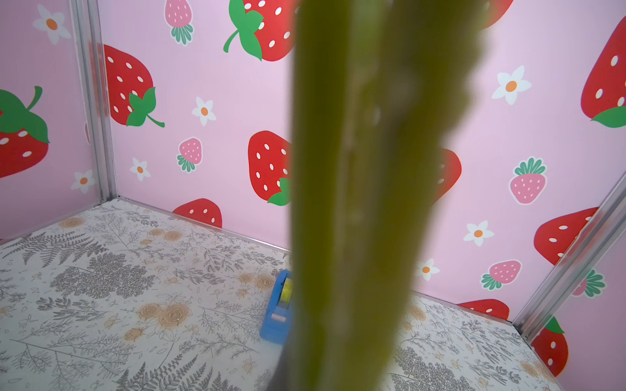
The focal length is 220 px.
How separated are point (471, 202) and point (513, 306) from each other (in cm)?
30.2

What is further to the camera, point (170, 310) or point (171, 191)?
point (171, 191)

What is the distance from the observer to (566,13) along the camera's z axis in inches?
15.21

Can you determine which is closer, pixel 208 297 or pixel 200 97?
pixel 208 297

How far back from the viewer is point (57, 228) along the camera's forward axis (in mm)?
484

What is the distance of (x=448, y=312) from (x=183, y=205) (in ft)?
2.506

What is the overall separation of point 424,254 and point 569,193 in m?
0.317

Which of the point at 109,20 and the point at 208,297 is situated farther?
the point at 109,20

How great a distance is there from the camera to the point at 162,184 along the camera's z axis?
0.635m

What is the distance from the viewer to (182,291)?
1.392 feet

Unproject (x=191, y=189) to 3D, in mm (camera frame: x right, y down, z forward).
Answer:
(-336, -7, 626)

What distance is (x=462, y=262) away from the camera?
0.562m

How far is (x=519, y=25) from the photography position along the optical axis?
0.401 metres

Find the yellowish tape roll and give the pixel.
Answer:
[287, 290]

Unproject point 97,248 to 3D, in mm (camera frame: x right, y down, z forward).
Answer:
(-449, 111, 465)

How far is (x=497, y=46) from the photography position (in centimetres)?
41.8

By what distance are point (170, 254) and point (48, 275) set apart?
7.20 inches

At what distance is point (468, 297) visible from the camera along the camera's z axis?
0.586 m
